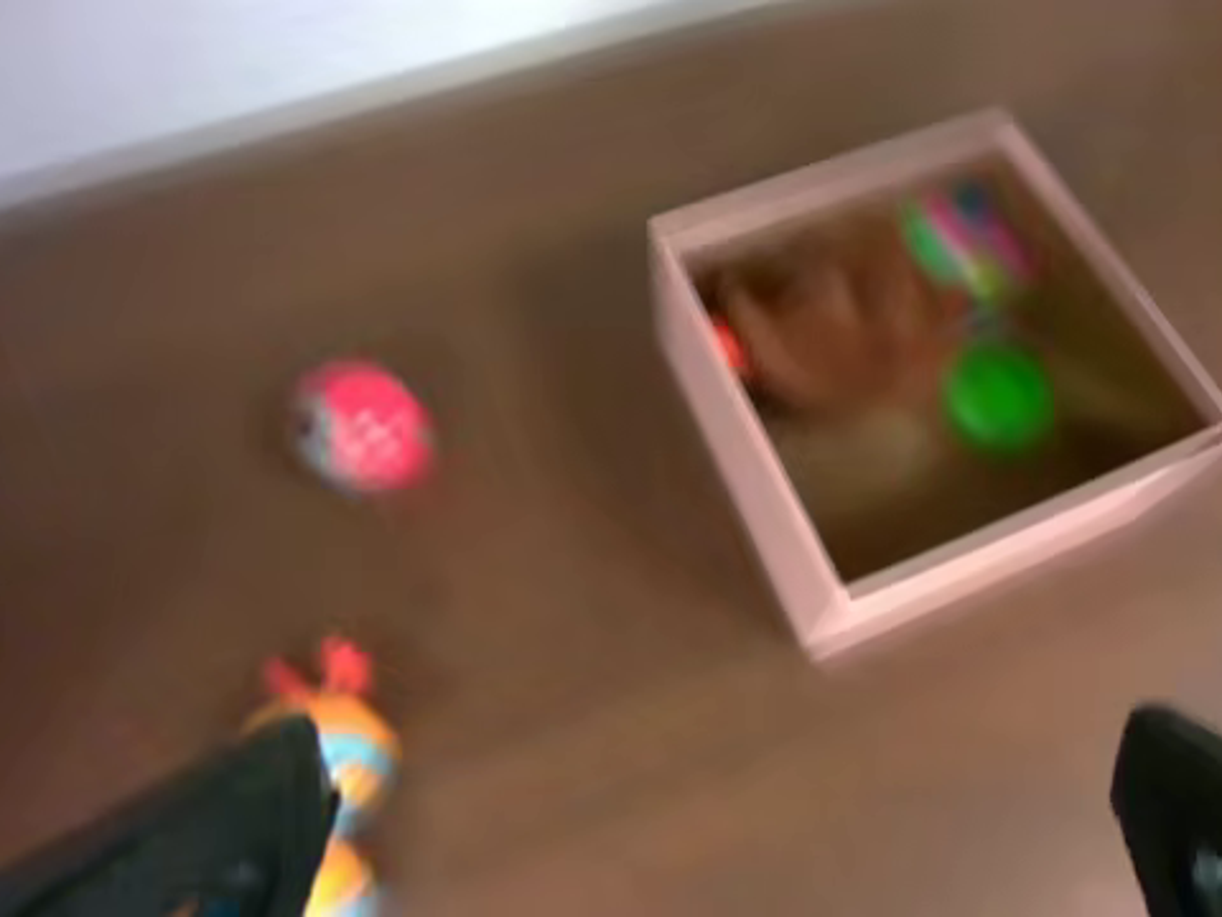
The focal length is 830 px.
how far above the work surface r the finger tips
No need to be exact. about 0.30 metres
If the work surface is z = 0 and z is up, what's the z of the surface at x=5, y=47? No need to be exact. about 0.09 metres
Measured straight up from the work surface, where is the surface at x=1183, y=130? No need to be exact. about 0.00 metres
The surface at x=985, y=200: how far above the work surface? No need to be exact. about 0.06 metres
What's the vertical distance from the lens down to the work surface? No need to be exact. about 0.40 metres
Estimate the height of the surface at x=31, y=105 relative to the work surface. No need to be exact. about 0.05 metres
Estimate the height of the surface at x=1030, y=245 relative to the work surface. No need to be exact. about 0.06 metres
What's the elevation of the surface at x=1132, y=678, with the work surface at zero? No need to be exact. about 0.00 metres
